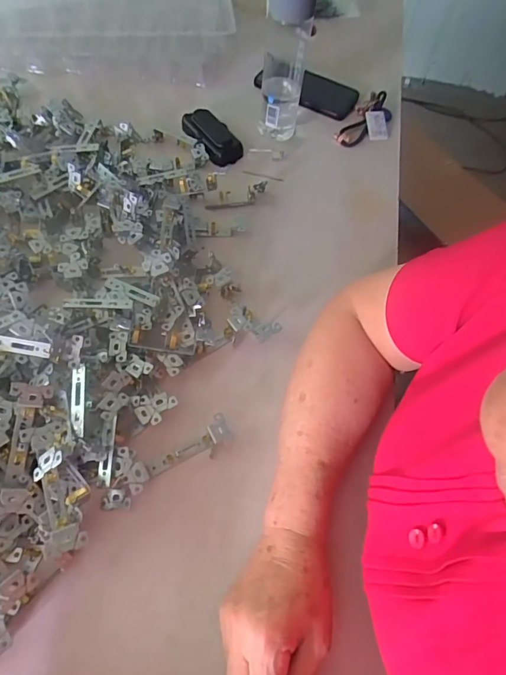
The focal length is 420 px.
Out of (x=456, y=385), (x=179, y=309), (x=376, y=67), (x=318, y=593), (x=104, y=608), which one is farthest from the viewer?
(x=376, y=67)

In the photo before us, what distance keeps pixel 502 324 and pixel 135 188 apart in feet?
1.531

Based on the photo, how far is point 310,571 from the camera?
330mm

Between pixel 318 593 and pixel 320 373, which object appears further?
pixel 320 373

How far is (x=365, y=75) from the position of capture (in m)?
0.899

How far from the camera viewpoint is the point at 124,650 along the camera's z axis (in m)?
0.345

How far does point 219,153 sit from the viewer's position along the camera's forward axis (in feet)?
2.010

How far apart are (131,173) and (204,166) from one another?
10.5 centimetres

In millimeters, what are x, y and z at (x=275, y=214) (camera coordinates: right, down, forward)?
(31, -172, 586)

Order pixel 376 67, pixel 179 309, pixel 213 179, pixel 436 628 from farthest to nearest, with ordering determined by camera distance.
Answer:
1. pixel 376 67
2. pixel 213 179
3. pixel 179 309
4. pixel 436 628

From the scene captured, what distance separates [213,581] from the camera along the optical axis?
1.225 feet

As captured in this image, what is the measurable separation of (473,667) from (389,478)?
0.111m

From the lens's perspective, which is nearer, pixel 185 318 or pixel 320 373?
pixel 320 373

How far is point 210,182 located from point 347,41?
54.1 cm

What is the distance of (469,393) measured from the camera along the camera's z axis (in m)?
0.276

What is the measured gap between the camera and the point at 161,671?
339 mm

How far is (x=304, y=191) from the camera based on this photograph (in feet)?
2.005

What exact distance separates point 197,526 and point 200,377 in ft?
0.490

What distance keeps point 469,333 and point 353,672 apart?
299 mm

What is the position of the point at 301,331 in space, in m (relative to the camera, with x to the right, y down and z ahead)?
(0.058, -0.007, 0.497)

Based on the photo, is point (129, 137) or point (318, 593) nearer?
point (318, 593)

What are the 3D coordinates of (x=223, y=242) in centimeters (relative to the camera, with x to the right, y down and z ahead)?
(-3.8, -12.4, 54.8)

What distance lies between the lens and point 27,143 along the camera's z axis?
57.2 centimetres
